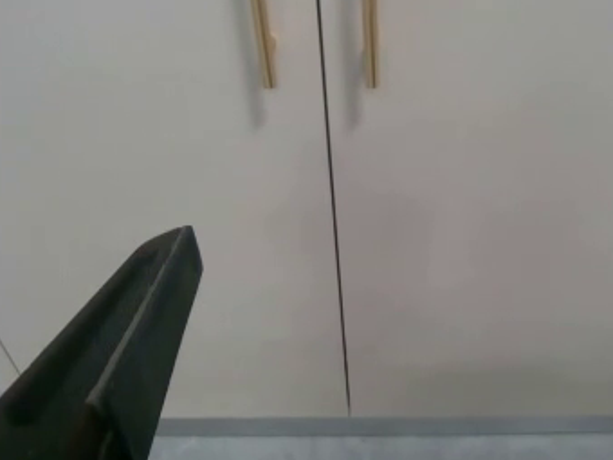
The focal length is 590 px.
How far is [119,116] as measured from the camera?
1.785 ft

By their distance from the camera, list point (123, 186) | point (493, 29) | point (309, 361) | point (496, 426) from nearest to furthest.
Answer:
point (493, 29)
point (123, 186)
point (309, 361)
point (496, 426)

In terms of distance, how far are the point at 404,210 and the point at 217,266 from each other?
8.06 inches

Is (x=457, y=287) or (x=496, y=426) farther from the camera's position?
(x=496, y=426)

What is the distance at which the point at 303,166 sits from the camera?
551 mm

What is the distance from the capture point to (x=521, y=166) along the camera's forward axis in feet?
1.727

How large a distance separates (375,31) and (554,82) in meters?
0.158

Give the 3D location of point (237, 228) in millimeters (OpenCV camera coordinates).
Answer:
(-68, -1, 599)

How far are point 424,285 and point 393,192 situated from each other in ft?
0.397

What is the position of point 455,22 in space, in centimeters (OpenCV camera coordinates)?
(11.6, -16.1, 46.2)

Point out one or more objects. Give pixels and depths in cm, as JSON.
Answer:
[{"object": "cupboard doors", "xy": [341, 154], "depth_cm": 54.0}]

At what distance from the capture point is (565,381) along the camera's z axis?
0.683 m

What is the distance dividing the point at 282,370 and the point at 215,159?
0.288 meters

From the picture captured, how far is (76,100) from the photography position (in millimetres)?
540

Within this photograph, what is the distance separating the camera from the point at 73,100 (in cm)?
54.0

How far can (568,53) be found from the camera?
0.465m

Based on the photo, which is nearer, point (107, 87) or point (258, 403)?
point (107, 87)

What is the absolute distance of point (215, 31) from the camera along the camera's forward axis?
490 mm
